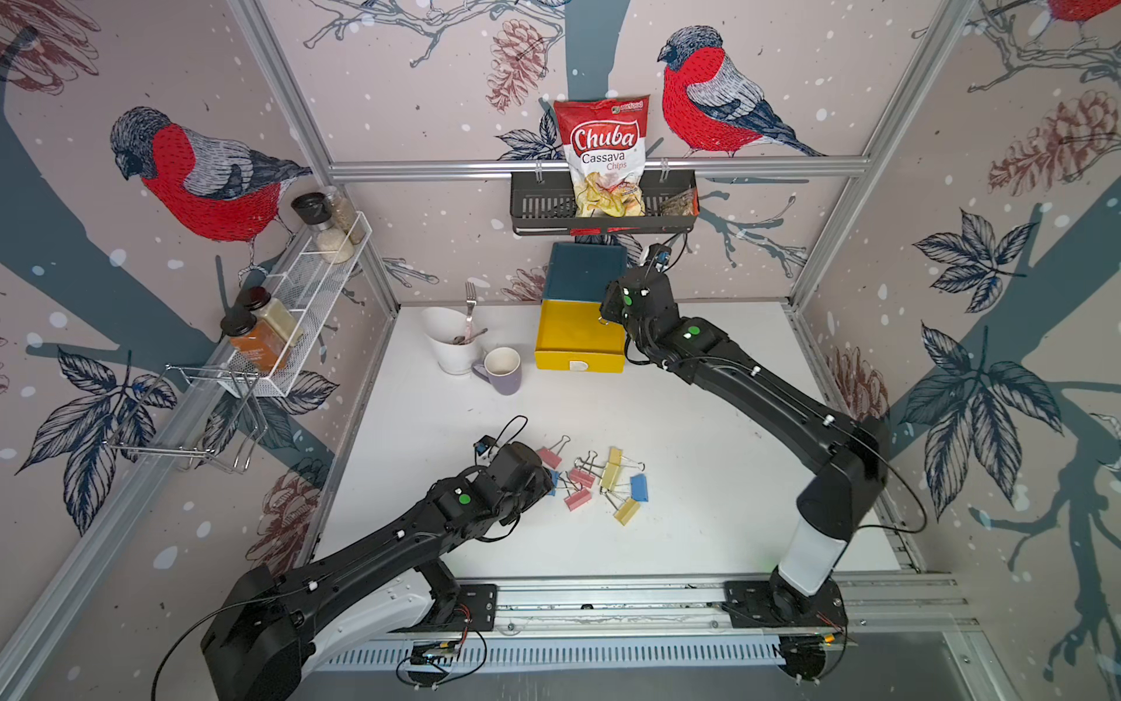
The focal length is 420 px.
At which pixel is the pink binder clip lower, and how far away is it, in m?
(573, 500), 0.858 m
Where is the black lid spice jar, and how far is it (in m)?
(333, 245), 0.842 m
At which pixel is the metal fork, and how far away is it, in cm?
(470, 290), 104.0 cm
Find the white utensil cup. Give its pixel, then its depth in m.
(445, 329), 1.053 m
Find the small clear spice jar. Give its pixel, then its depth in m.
(345, 218), 0.869 m
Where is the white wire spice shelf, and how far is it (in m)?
(314, 269), 0.865 m
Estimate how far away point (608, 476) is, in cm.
88.5
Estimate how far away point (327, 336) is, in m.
0.985
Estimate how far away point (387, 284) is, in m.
1.209
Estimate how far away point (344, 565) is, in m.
0.461
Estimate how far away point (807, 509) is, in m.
0.498
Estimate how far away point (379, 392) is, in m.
1.056
